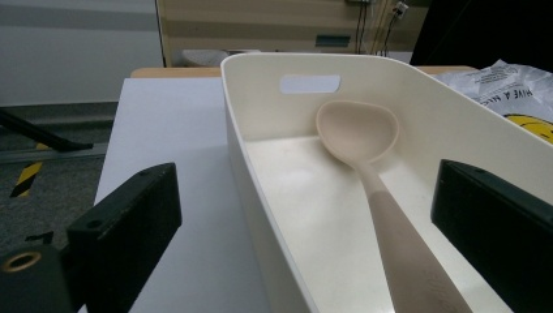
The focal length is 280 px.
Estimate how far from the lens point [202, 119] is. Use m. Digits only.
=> 0.341
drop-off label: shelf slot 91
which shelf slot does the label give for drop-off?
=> The label gives shelf slot 91.
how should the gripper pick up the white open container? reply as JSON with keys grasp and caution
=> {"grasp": "pinch the thin side wall at the rim", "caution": "lift slowly and keep it level so the contents don't slide"}
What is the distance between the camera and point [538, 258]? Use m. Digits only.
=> 0.063
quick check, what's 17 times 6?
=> 17 times 6 is 102.
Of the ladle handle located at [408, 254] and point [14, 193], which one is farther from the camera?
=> point [14, 193]
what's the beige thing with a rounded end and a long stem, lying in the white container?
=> It's a ladle or large spoon.
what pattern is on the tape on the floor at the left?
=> yellow and black stripes
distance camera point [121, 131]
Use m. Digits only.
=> 0.304
